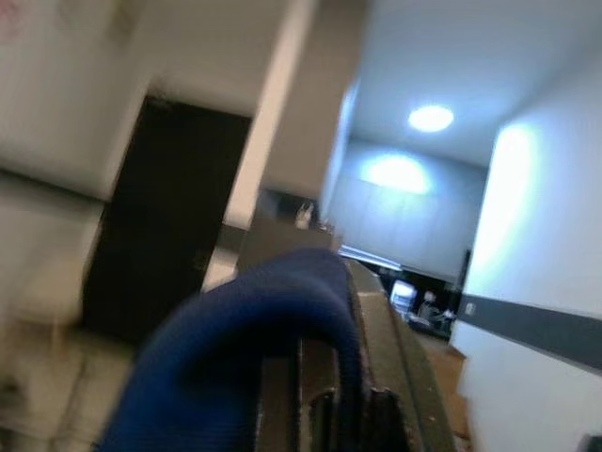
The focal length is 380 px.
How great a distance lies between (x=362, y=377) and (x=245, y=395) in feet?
0.08

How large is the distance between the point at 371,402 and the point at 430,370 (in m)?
0.01

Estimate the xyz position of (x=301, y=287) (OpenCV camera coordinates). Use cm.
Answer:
(0.0, 1.2, 7.3)

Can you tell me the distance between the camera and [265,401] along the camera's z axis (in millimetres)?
64

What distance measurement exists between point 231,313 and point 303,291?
0.047 feet

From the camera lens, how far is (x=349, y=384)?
2.57 inches

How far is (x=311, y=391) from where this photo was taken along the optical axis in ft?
0.21

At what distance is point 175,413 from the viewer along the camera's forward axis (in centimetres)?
7.2

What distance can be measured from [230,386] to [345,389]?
23 millimetres

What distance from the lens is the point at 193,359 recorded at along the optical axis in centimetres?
7.3

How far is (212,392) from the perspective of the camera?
73 millimetres

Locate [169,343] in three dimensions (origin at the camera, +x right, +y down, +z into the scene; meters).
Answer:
(-0.025, 0.023, 0.074)

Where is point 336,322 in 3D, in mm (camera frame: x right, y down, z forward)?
(7, 18, 69)

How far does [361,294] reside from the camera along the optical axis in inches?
3.25

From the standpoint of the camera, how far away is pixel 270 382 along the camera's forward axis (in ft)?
0.22

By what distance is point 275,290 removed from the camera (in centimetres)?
7.3
